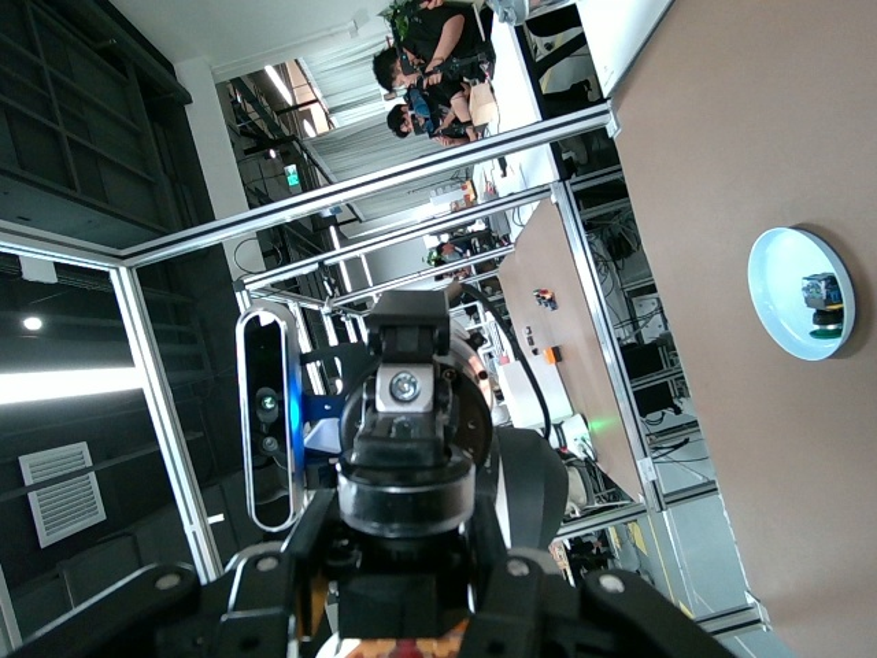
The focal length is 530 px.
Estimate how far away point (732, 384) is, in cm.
98.2
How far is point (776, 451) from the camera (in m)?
0.893
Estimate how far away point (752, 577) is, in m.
1.131
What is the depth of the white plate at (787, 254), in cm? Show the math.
Physical span ≈ 17.9 cm
Edges: (771, 230), (832, 353)
Apparent span = √((832 − 771)² + (353 − 230)²) = 137 px
Distance = focal length × physical span ÷ apparent span = 530 × 17.9 ÷ 137 = 69.2 cm
